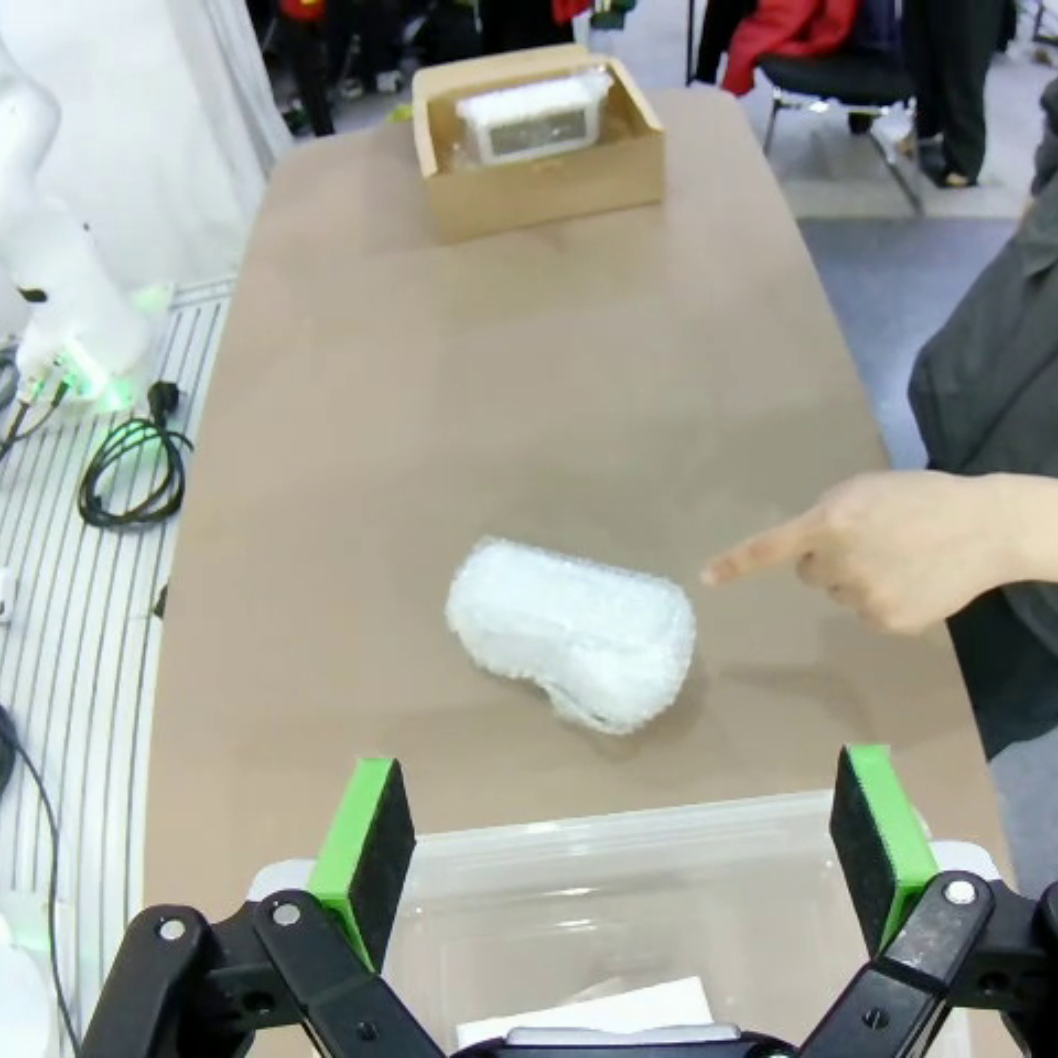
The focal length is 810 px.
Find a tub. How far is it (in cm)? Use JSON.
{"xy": [631, 893], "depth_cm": 47.0}
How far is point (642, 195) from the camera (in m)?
0.789
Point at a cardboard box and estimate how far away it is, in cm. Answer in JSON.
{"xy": [545, 197], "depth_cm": 76.1}
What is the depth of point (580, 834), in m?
0.395
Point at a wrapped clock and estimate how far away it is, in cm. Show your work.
Pixel: (569, 629)
Opposite edges: (446, 609), (688, 669)
Apparent size = sqrt((688 - 446)^2 + (669 - 609)^2) = 249 px
Actual size ≈ 15.4 cm
Depth = focal length * actual size / apparent size = 810 * 15.4 / 249 = 50.1 cm
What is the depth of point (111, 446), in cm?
82.9
